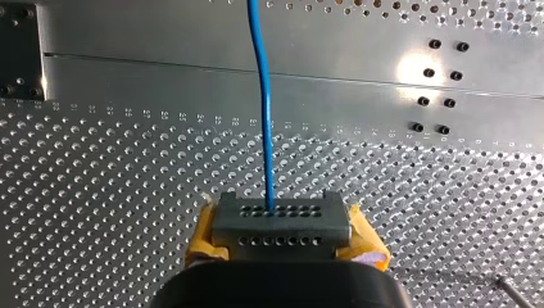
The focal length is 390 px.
Give me the depth of the spot at (54,45).
A: 41.1 cm B: 21.8 cm
Answer: A
What's the camera's distance to the spot at (4,238)?
A: 48.1 cm B: 193.1 cm C: 96.3 cm D: 387.2 cm
Answer: A
How far into the scene is the spot at (178,99), counting from the camera?
A: 22.6 cm B: 43.0 cm
Answer: B
Can you estimate how far the spot at (4,238) is from the spot at (194,198)?
A: 15.9 cm B: 24.4 cm C: 10.3 cm D: 37.6 cm
Answer: B
Estimate the distance between the camera and the spot at (7,146).
A: 67.4 cm B: 44.5 cm
Answer: B
Depth estimate for the spot at (102,234), please.
A: 48.0 cm B: 27.8 cm
Answer: A
Next, the distance between the spot at (102,234) and the spot at (7,146).
A: 28.3 cm B: 14.6 cm C: 54.8 cm D: 106.0 cm
Answer: B
What's the camera's distance to the spot at (379,144)?
A: 44.7 cm B: 70.4 cm
Answer: A
